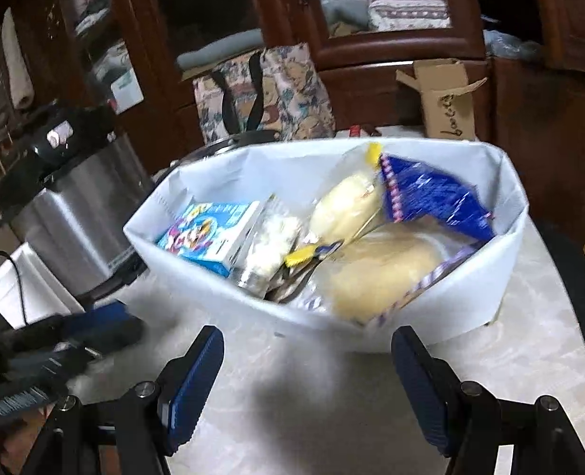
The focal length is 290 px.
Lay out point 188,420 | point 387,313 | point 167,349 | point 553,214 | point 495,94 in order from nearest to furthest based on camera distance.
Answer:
1. point 188,420
2. point 387,313
3. point 167,349
4. point 495,94
5. point 553,214

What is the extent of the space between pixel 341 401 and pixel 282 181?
21.2cm

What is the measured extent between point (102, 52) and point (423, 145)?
104.8 cm

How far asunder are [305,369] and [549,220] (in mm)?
770

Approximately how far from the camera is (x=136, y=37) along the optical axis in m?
0.566

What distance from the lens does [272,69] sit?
0.449 meters

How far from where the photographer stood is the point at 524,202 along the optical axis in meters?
0.136

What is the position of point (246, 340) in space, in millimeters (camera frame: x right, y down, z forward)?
(-40, 87, 236)

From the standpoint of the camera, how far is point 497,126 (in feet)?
1.549

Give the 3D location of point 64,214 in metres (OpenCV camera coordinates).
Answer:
(-0.277, -0.032, 0.277)

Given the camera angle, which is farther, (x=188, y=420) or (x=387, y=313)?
(x=387, y=313)

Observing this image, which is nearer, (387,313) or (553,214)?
(387,313)

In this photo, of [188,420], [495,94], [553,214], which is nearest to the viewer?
[188,420]

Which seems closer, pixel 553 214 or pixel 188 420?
pixel 188 420

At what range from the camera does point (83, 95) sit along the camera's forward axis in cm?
75.3

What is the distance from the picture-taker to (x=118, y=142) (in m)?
0.322

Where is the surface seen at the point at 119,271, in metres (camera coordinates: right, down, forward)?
(-0.231, 0.041, 0.340)

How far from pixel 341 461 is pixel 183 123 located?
2.592ft

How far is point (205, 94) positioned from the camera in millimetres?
516

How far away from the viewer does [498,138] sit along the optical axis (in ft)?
1.599

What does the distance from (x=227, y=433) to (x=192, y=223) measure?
8.05 inches

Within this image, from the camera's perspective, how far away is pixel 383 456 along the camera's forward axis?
13.3 centimetres

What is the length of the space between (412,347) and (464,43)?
615 mm
